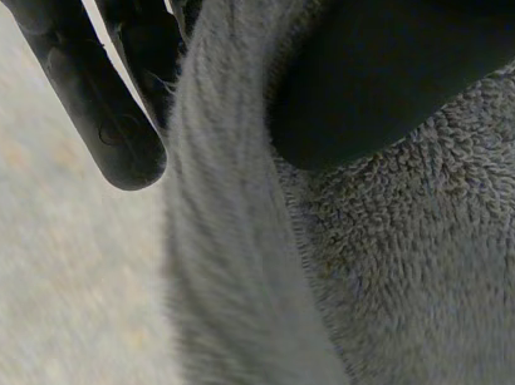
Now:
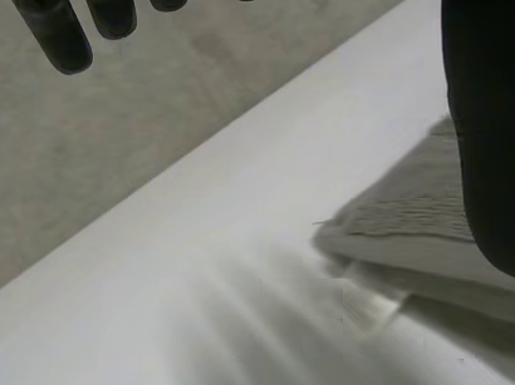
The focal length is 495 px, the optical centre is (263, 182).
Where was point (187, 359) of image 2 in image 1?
out of view
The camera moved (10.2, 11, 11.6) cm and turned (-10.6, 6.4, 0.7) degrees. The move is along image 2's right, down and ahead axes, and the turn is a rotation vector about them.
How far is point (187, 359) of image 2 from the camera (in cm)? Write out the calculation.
Same point in image 1: out of view, so can't triangulate
Depth by eye ≈ 34.2 cm
